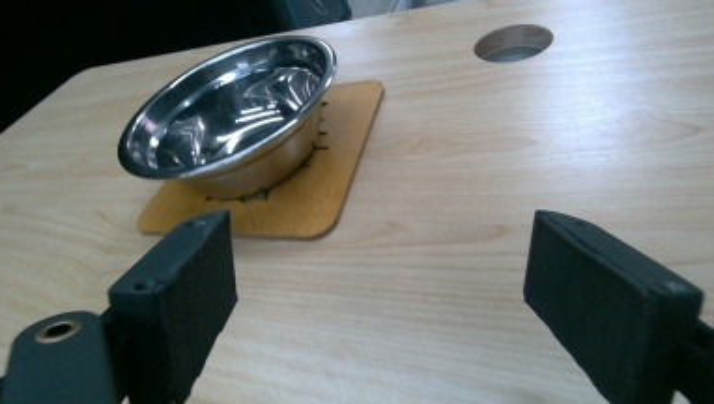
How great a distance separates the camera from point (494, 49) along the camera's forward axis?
283 millimetres

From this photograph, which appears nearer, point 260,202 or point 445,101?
point 260,202

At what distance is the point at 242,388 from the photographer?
16.2 cm

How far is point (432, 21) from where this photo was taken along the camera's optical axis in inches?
13.25

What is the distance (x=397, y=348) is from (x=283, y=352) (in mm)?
48

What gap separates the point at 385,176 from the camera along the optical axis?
223 mm

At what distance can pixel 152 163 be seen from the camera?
0.23 meters

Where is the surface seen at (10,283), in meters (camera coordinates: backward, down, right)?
(-0.258, 0.053, -0.227)

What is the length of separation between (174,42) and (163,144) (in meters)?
1.26

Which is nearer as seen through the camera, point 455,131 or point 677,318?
point 677,318

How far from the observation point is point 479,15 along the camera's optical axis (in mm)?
320

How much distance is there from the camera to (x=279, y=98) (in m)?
0.27

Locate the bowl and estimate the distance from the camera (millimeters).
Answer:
[232,105], 277 millimeters

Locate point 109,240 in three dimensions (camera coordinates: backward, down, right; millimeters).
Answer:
(-257, 25, -160)

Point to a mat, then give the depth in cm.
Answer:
(316, 173), 23.7 cm

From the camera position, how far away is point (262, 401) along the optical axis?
156 mm

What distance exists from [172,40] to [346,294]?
139.8 centimetres

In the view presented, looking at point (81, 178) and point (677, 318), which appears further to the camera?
point (81, 178)

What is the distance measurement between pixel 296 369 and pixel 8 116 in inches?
50.19
